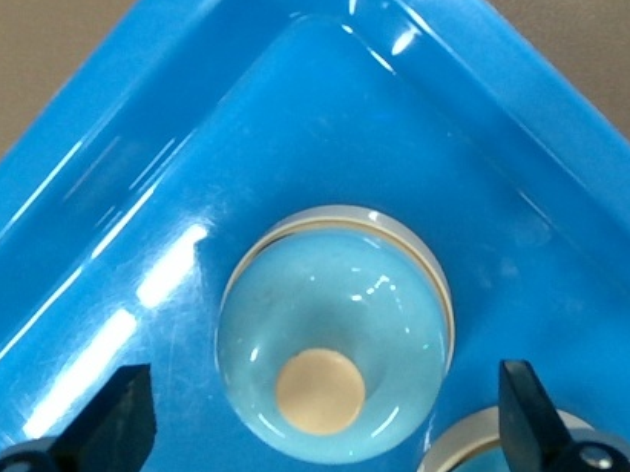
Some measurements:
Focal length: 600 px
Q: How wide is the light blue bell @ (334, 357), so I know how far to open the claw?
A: roughly 5.8 cm
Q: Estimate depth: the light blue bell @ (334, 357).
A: The depth is 13.4 cm.
